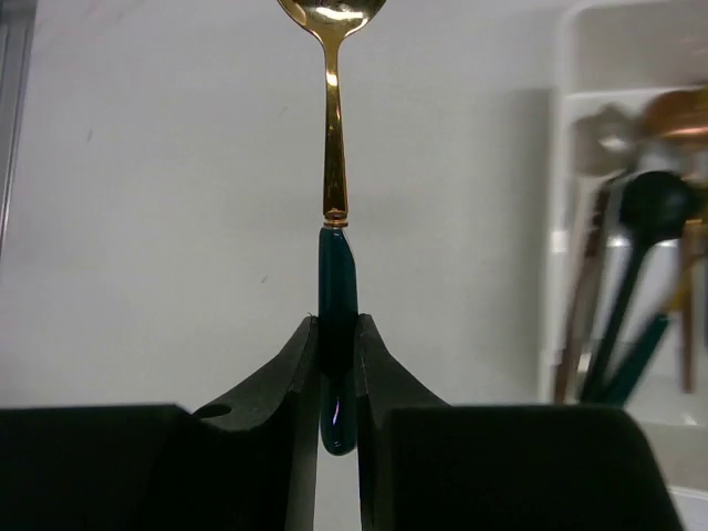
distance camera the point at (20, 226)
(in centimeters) 46.8
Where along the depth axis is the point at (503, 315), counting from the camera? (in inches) 13.0
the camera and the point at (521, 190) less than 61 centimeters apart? yes
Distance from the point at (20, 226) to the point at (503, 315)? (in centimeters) 50.2
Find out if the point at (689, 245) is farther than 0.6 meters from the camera no
